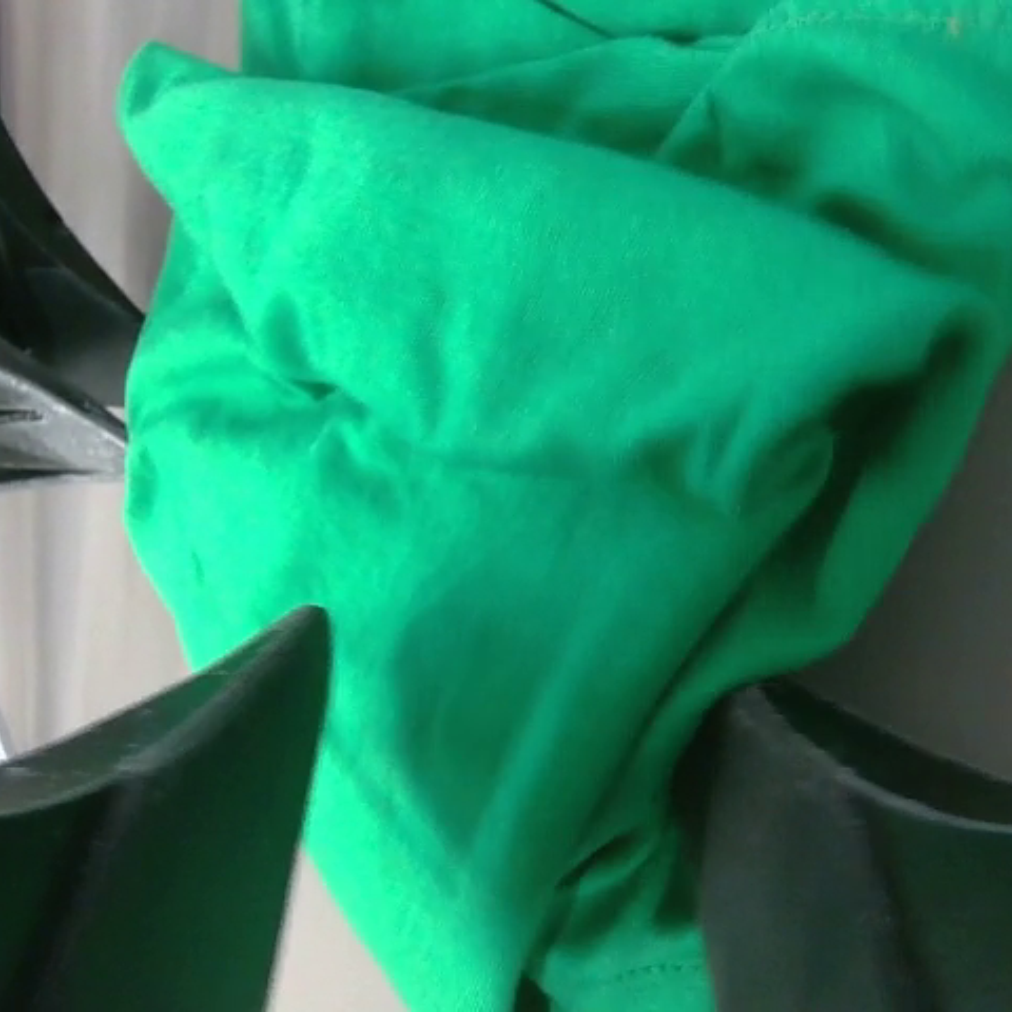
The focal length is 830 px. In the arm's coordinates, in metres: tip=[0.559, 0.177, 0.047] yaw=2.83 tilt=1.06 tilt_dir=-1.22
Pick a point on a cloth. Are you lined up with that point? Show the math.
Cloth: pixel (585, 327)
Where the gripper would land if lowered vertically: (491, 625)
Error right in the image ≈ 0.040 m
Error up in the image ≈ 0.048 m
Image right, in the arm's axes = (cos(yaw), sin(yaw)) = (cos(2.83), sin(2.83)) = (-0.952, 0.307)
Image up, in the arm's axes = (-sin(yaw), cos(yaw)) = (-0.307, -0.952)
Move = error right × image right + error up × image up = 0.040 × (-0.952, 0.307) + 0.048 × (-0.307, -0.952) = (-0.053, -0.033) m
Goal = tip + move = (0.559, 0.177) + (-0.053, -0.033) = (0.506, 0.144) m
Length of the move = √((-0.053)² + (-0.033)²) = 0.062 m
Lined up (within 0.02 m)? 0.062 ≥ 0.02, so no
